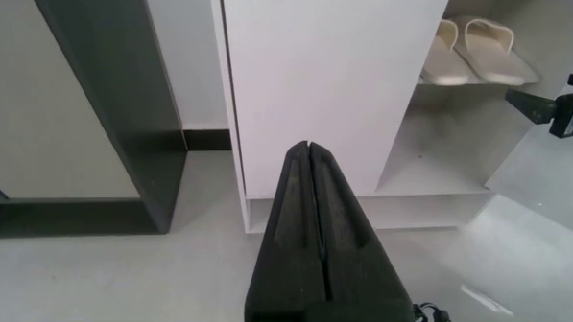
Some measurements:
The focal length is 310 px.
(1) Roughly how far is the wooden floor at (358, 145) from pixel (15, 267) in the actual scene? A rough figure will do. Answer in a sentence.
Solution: I can't find the wooden floor in this picture.
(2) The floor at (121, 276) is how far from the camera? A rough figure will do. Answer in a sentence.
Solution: I'd estimate 52 centimetres.
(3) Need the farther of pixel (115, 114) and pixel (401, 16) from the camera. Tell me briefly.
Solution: Pixel (115, 114), I'd say.
